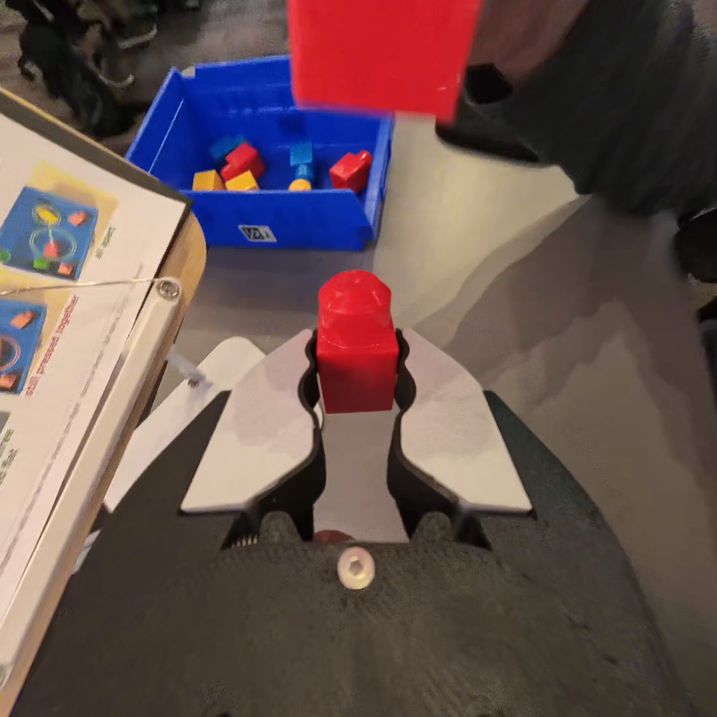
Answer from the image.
Check whether the distance from the camera to point x=512, y=113 exceeds 9 cm. Return a boolean.
True
camera distance: point x=685, y=547 less than point x=49, y=391? Return a boolean.
False
depth from camera for point x=6, y=615
Give it in cm.
12.9 cm
What's the depth of point x=277, y=24 in this frame in cm?
190.9 cm
